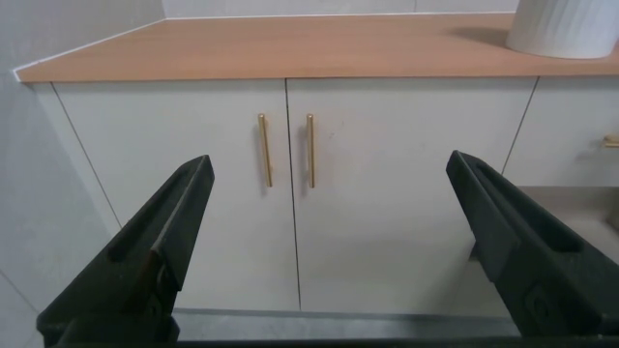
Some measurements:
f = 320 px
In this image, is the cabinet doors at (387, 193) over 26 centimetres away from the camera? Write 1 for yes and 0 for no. 1
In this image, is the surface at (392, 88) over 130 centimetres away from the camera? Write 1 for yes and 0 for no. 0
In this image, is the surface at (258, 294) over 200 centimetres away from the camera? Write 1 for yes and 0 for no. 0
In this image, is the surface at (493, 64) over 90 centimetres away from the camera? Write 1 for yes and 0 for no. 0
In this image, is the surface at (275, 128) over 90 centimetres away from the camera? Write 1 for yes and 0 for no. 0
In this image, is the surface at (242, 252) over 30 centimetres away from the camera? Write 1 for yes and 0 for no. 1
